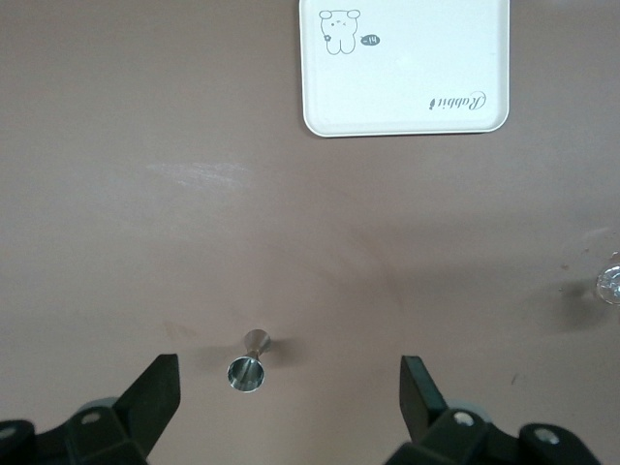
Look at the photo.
The real-world distance between the point at column 192, row 301 and the point at column 470, row 200 is approximately forty-six centimetres.
The point at column 552, row 94 appears at a camera distance of fifty-seven centimetres.
For the point at column 550, row 430 versus the point at column 415, row 26, closer to the camera is the point at column 550, row 430.
Going straight from the point at column 552, row 94 to the point at column 415, row 26 covers twenty-four centimetres.
The camera sees the point at column 591, row 311 at a depth of sixty centimetres.
The point at column 192, row 301 has a depth from the camera of fifty-eight centimetres.
The distance from the camera to the point at column 421, row 37 is fifty-five centimetres.
